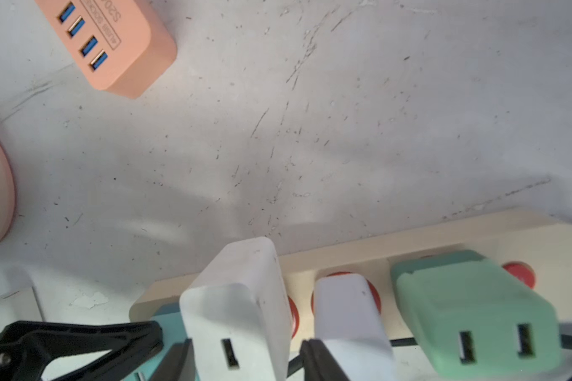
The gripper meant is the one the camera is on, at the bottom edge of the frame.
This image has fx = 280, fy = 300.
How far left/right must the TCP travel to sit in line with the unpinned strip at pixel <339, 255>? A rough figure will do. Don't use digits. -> Five centimetres right.
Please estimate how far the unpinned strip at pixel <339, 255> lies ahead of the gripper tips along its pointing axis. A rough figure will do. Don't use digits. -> Seven centimetres.
